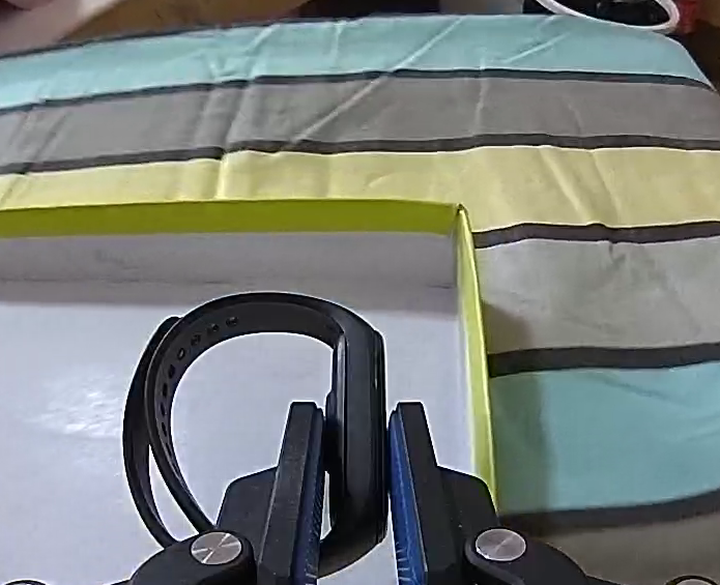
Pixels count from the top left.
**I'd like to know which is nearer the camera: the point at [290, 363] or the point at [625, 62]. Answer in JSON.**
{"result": "point at [290, 363]"}

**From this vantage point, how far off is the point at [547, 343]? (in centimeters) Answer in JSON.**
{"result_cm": 18.6}

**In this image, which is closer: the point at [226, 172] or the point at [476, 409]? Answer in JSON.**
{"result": "point at [476, 409]"}

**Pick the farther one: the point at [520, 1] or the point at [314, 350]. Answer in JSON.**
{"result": "point at [520, 1]"}

